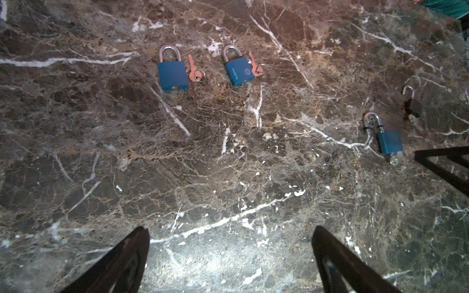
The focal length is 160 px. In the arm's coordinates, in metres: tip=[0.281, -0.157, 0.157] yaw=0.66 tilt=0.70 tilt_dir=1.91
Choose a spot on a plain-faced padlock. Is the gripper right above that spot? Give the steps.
Plain-faced padlock: at (171, 69)
Where the gripper would land: (200, 200)
Offset right in the image ≈ -0.048 m
Offset up in the image ≈ 0.170 m
Image right, in the arm's axes = (cos(yaw), sin(yaw)) = (cos(0.66), sin(0.66)) = (0.790, 0.613)
Image up, in the arm's axes = (-sin(yaw), cos(yaw)) = (-0.613, 0.790)
Move = offset right * image right + offset up * image up = -0.048 * (0.790, 0.613) + 0.170 * (-0.613, 0.790) = (-0.142, 0.105) m
Target = tip + move = (0.281, -0.157) + (-0.142, 0.105) = (0.139, -0.052) m
Distance to move = sqrt((-0.142)^2 + 0.105^2) = 0.177 m
Lined up (within 0.02 m)? 0.177 >= 0.02, so no
